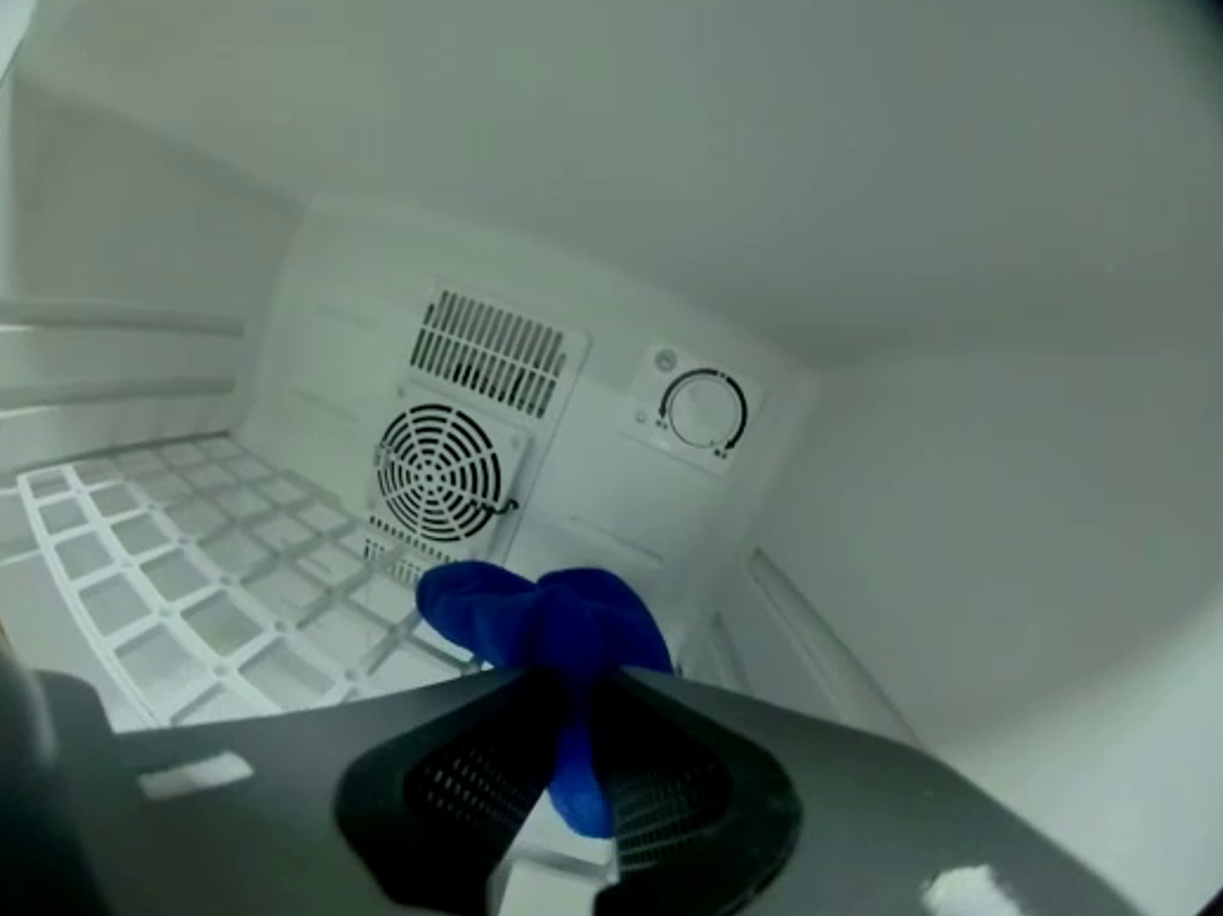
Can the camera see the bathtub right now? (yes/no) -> no
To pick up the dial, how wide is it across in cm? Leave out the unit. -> 4.7
